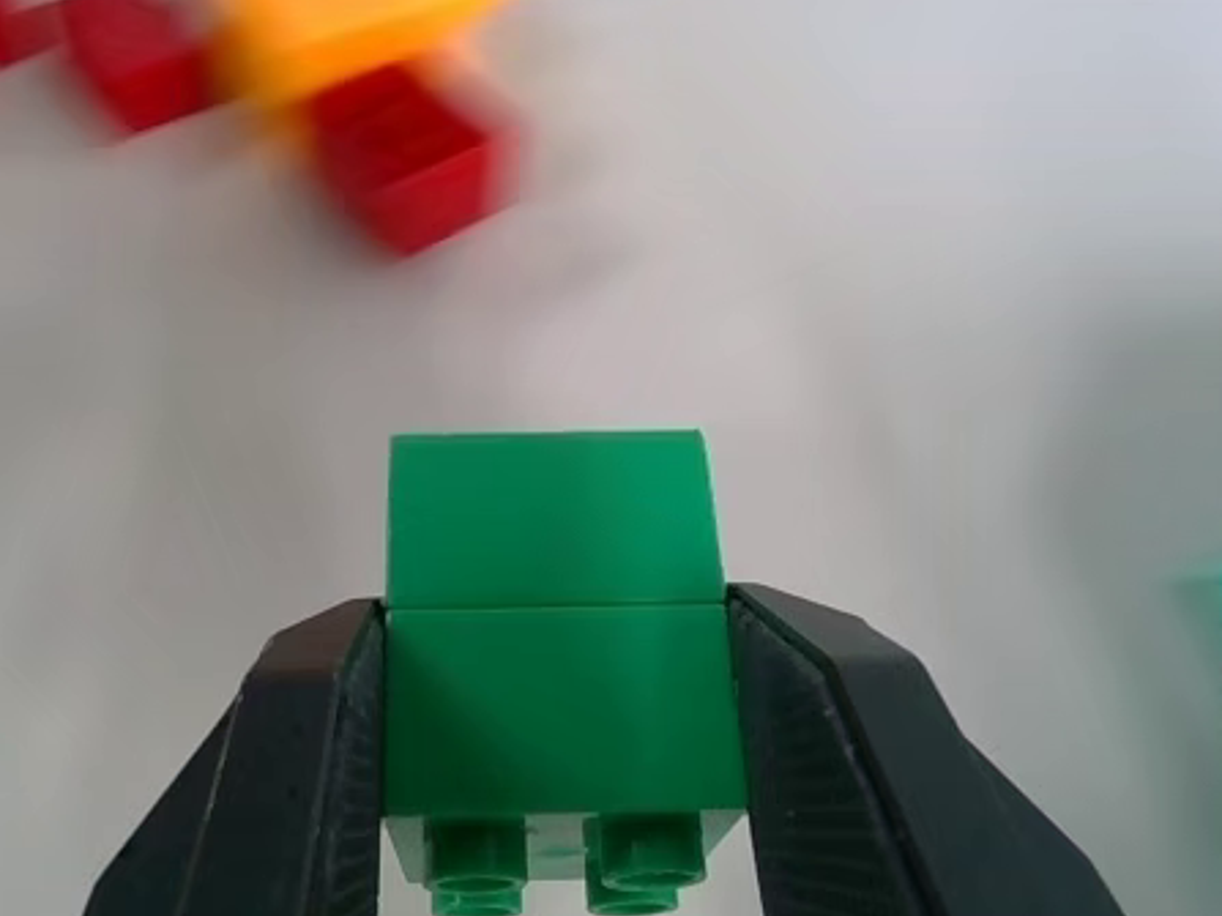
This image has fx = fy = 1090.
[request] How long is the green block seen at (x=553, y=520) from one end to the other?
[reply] 0.031 m
